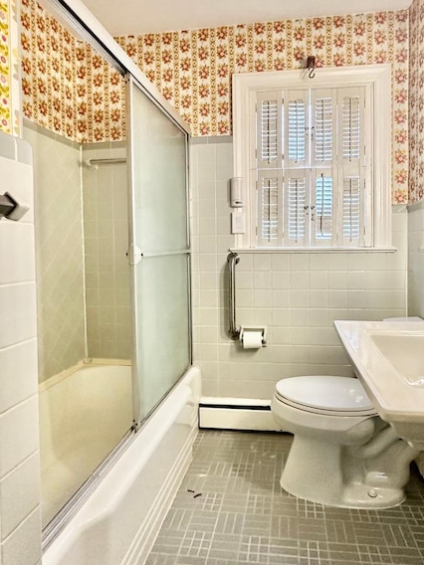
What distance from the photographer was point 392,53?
6.49 feet

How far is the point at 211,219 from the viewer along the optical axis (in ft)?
7.59

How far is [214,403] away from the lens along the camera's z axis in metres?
2.37

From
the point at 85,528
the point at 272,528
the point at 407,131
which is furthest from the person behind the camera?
the point at 407,131

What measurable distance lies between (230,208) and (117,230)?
0.68 metres

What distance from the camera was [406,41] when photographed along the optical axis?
1953 mm

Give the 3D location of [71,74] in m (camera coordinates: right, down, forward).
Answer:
(-0.86, -1.29, 2.31)

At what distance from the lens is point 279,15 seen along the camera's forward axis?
2031 millimetres

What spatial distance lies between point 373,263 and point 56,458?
1.90m

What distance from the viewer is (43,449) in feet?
5.97

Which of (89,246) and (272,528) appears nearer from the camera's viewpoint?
(272,528)

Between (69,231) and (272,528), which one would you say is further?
(69,231)

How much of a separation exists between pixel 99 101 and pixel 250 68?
38.2 inches

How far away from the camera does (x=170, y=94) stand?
231cm

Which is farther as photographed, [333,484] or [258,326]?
[258,326]

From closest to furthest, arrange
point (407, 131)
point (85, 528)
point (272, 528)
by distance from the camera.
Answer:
1. point (85, 528)
2. point (272, 528)
3. point (407, 131)

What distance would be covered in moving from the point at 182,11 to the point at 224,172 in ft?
3.03

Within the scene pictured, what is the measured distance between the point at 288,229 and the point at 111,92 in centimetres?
141

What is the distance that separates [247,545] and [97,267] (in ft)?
5.39

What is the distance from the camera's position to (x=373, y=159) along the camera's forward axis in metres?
2.09

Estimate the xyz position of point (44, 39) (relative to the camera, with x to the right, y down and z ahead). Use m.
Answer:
(-0.92, -1.35, 2.07)

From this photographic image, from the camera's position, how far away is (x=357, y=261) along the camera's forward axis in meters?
2.14

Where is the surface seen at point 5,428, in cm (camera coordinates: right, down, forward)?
(-41, 29, 83)
